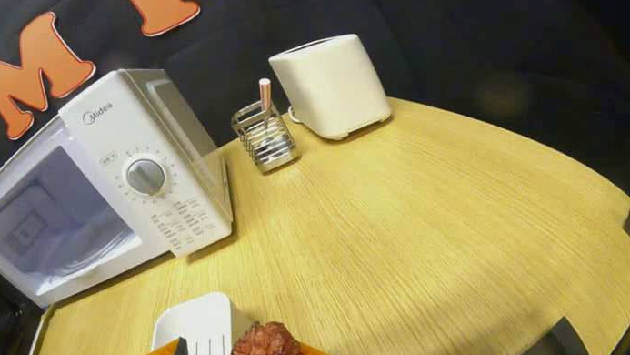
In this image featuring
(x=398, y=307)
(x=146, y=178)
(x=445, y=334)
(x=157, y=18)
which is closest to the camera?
(x=445, y=334)

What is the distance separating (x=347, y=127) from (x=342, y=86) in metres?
0.07

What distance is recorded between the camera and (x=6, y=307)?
9.27 inches

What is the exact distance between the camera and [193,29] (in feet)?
1.95

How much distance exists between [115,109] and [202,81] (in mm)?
488

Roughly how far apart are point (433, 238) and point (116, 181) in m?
0.31

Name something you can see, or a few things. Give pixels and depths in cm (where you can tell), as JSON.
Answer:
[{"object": "microwave", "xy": [136, 170], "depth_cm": 24.8}, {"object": "toaster", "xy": [330, 96], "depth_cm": 40.1}, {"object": "wire rack", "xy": [265, 136]}, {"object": "white dish", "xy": [200, 329]}]

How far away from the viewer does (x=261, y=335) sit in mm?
113

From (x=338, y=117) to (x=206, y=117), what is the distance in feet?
1.39

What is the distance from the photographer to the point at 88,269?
1.029 ft

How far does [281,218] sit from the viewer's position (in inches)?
13.12

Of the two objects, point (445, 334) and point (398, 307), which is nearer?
point (445, 334)

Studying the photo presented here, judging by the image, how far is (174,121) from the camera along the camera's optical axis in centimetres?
29.7

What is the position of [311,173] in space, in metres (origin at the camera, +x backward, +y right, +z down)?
(-0.404, -0.005, -0.006)

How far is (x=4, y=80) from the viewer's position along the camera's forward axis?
407 mm

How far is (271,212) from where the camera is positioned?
0.35 meters

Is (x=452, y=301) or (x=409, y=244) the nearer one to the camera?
(x=452, y=301)

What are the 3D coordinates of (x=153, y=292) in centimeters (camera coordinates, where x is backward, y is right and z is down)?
(-29.0, -19.2, 16.0)
